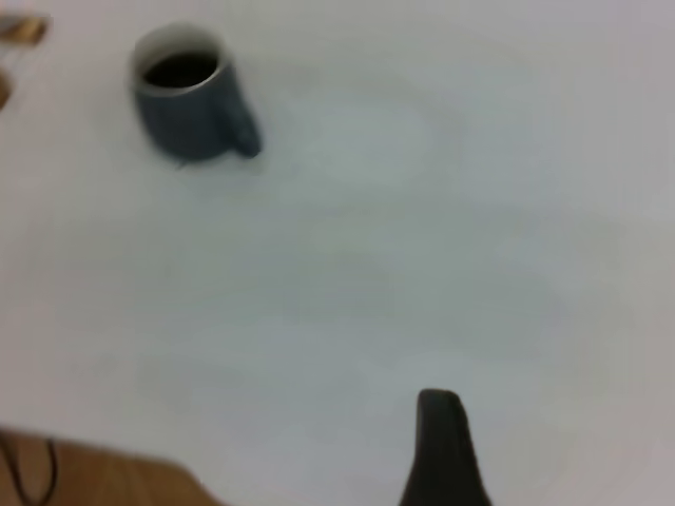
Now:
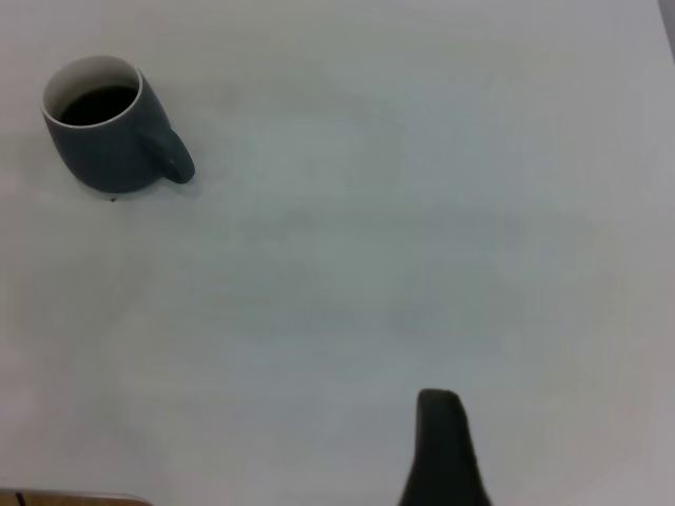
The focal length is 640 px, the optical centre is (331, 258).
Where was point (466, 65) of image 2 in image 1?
[547, 69]
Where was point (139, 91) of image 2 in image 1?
[221, 63]
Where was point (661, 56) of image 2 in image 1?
out of view
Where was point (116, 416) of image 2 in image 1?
[163, 374]
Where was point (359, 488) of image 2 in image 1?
[387, 476]
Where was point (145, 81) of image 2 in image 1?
[226, 54]
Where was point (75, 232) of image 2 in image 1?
[143, 193]
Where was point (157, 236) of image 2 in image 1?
[220, 206]
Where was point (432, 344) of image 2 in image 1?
[478, 345]
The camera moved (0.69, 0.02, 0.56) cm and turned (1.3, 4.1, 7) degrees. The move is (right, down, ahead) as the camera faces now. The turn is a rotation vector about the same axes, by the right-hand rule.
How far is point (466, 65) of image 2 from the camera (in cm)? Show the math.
Same point in image 1: (547, 69)
Lens distortion: small
With the camera's turn undone = (547, 69) rotated by (-1.3, -4.1, -7) degrees = (473, 67)
Disparity in x = 473 - 466 = 7 px, too small to triangulate
Estimated depth: about 64.3 cm
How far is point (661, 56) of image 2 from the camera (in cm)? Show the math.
Same point in image 1: out of view, so can't triangulate
Estimated depth: about 64.6 cm
